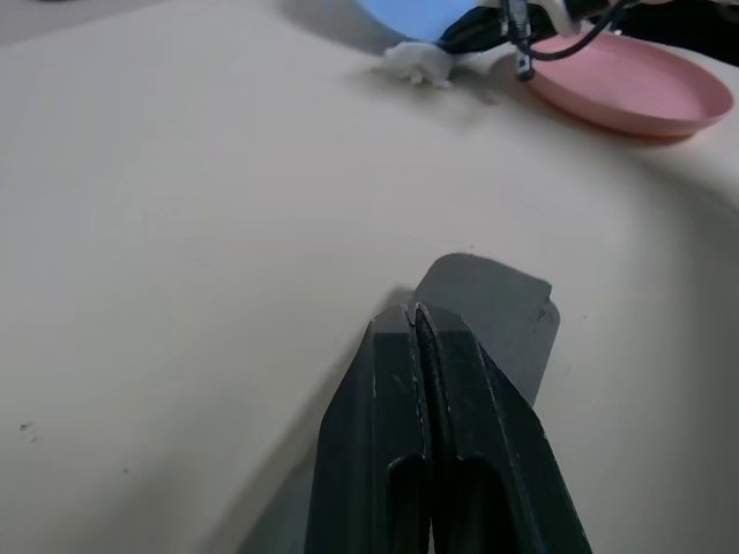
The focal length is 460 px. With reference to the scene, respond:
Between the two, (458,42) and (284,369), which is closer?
(284,369)

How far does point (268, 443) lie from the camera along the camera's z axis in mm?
157

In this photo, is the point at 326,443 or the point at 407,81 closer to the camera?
the point at 326,443

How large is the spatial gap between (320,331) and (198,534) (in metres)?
0.085

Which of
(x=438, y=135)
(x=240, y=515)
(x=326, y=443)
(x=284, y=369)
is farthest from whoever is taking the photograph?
(x=438, y=135)

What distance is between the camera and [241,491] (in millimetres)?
145

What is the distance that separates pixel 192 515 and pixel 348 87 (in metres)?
0.317

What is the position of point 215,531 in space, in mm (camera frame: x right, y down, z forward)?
(-46, 76, 136)

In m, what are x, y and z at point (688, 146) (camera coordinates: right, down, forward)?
(0.256, -0.107, 0.360)

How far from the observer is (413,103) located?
353 mm

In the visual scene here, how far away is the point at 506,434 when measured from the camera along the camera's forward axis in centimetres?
6.1

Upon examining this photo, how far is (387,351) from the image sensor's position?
72 mm

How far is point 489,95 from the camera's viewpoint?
0.376m

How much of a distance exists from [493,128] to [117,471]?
0.314 meters

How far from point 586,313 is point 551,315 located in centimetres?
2.1

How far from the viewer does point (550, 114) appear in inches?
14.35

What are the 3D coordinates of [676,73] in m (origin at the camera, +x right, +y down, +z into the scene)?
(0.294, -0.198, 0.431)

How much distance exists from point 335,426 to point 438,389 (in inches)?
0.62

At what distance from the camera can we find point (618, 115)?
0.343m

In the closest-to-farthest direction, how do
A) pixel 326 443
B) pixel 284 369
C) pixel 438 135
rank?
pixel 326 443, pixel 284 369, pixel 438 135

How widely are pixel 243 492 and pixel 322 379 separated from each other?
49 mm

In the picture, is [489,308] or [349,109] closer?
[489,308]

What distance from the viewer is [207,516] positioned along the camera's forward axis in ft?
0.455
